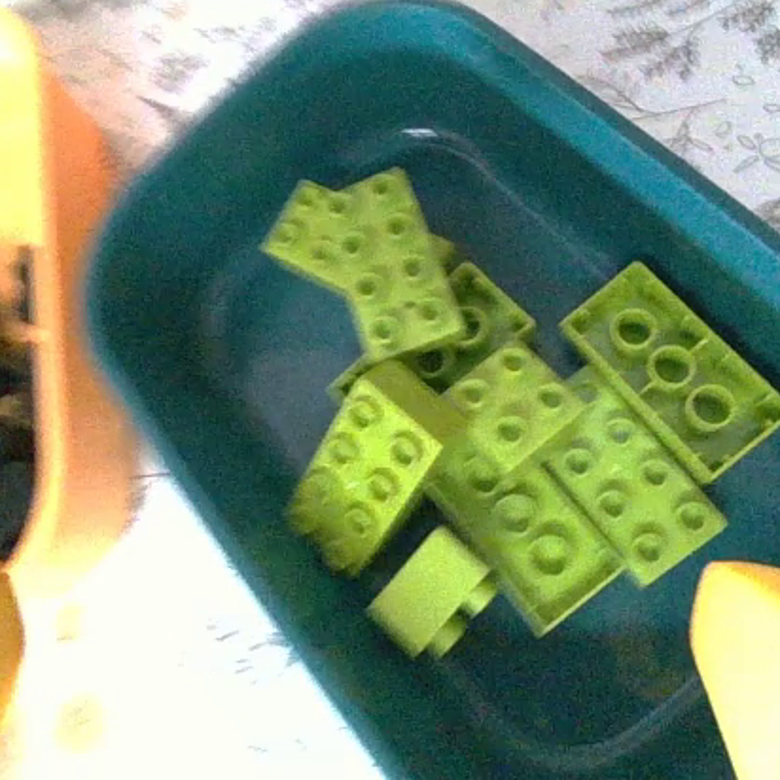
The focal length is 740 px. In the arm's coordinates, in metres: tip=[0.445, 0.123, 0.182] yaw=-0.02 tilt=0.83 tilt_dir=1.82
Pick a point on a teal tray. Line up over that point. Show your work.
Teal tray: at (192, 250)
Where the gripper would land: (485, 599)
Gap right in the image ≈ -0.097 m
Gap up in the image ≈ 0.123 m
Image right, in the arm's axes = (cos(yaw), sin(yaw)) = (cos(-0.02), sin(-0.02)) = (1.000, -0.020)
Image up, in the arm's axes = (-sin(yaw), cos(yaw)) = (0.020, 1.000)
Move = gap right × image right + gap up × image up = -0.097 × (1.000, -0.020) + 0.123 × (0.020, 1.000) = (-0.095, 0.125) m
Goal = tip + move = (0.445, 0.123) + (-0.095, 0.125) = (0.350, 0.248) m
Distance to move = √((-0.095)² + 0.125²) = 0.157 m
Already lined up (within 0.02 m)? 0.157 ≥ 0.02, so no
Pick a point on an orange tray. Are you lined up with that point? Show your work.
Orange tray: at (61, 250)
Where the gripper would land: (485, 599)
Gap right in the image ≈ -0.132 m
Gap up in the image ≈ 0.115 m
Image right, in the arm's axes = (cos(yaw), sin(yaw)) = (cos(-0.02), sin(-0.02)) = (1.000, -0.020)
Image up, in the arm's axes = (-sin(yaw), cos(yaw)) = (0.020, 1.000)
Move = gap right × image right + gap up × image up = -0.132 × (1.000, -0.020) + 0.115 × (0.020, 1.000) = (-0.130, 0.118) m
Goal = tip + move = (0.445, 0.123) + (-0.130, 0.118) = (0.315, 0.241) m
Distance to move = √((-0.130)² + 0.118²) = 0.176 m
Lined up (within 0.02 m)? 0.176 ≥ 0.02, so no
